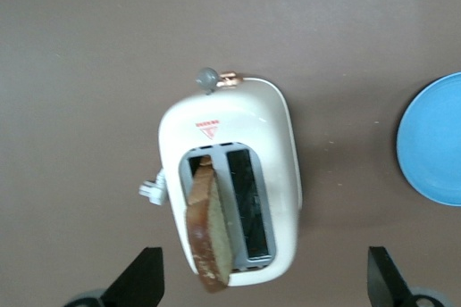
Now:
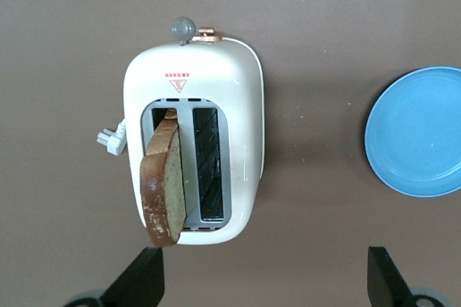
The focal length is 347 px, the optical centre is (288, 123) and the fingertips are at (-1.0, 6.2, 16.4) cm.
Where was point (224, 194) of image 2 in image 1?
[267, 230]
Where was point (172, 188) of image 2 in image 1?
[217, 233]
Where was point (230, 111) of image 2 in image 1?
[261, 149]
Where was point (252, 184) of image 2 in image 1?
[292, 217]
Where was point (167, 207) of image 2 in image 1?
[214, 252]
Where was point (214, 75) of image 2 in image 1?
[241, 118]
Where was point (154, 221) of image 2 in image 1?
[204, 268]
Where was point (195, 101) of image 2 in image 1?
[227, 145]
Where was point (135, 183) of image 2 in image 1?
[181, 231]
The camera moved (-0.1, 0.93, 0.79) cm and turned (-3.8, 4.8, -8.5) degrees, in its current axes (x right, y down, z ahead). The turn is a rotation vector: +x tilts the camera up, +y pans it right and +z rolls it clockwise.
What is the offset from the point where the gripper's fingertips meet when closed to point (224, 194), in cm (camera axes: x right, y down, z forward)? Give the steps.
Same point in image 1: (267, 230)
Lens distortion: small
With the camera's turn undone = (267, 230) rotated by (3.8, -4.8, 8.5) degrees = (224, 200)
Disparity in y = 200 - 194 = 6 px, too small to triangulate
Depth by eye ≈ 37.6 cm
Right of the camera = (x - centre x) × depth / focal length = (224 - 288) × 37.6 / 347 = -6.9 cm
Down from the camera = (y - centre y) × depth / focal length = (194 - 123) × 37.6 / 347 = 7.7 cm
Offset = (right, down, depth) - fingertips = (-6.9, 7.7, 37.6) - (-1.0, 6.2, 16.4) = (-5.9, 1.5, 21.2) cm
Would the fingertips close on that exact spot? no
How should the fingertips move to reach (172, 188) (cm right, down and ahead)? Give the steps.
Same point in image 1: (217, 233)
Lens distortion: small
With the camera's turn undone = (217, 233) rotated by (3.8, -4.8, 8.5) degrees = (174, 197)
Disparity in y = 197 - 188 = 9 px, too small to triangulate
Depth by eye ≈ 32.6 cm
Right of the camera = (x - centre x) × depth / focal length = (172 - 288) × 32.6 / 347 = -10.9 cm
Down from the camera = (y - centre y) × depth / focal length = (188 - 123) × 32.6 / 347 = 6.1 cm
Offset = (right, down, depth) - fingertips = (-10.9, 6.1, 32.6) - (-1.0, 6.2, 16.4) = (-9.9, -0.1, 16.2) cm
Would the fingertips close on that exact spot? no
